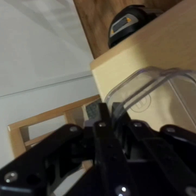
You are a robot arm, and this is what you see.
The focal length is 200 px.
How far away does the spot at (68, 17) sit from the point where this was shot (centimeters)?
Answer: About 161.8 centimeters from the camera.
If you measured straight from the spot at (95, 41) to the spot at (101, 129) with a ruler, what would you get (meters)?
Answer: Roughly 1.579 meters.
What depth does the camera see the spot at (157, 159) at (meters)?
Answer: It's about 0.092 meters away.
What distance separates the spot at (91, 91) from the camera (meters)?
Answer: That's 1.343 meters.
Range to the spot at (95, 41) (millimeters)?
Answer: 1629 millimeters from the camera.
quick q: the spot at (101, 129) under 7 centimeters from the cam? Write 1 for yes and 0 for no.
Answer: 0
